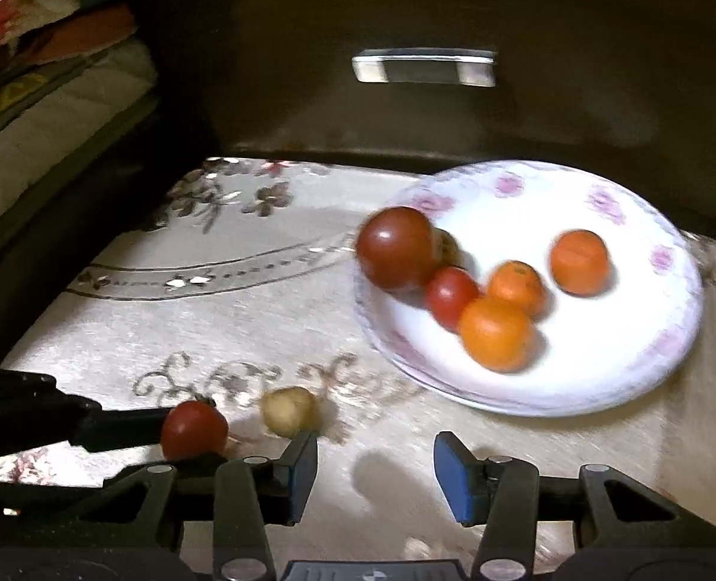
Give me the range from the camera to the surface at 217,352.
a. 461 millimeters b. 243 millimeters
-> b
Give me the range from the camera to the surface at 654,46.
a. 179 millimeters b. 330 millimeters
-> a
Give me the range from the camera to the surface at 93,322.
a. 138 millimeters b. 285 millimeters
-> b
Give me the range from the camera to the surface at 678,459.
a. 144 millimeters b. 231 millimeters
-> a
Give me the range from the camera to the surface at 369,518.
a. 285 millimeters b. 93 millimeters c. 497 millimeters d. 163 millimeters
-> d
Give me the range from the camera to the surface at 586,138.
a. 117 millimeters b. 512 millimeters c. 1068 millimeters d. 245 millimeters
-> d
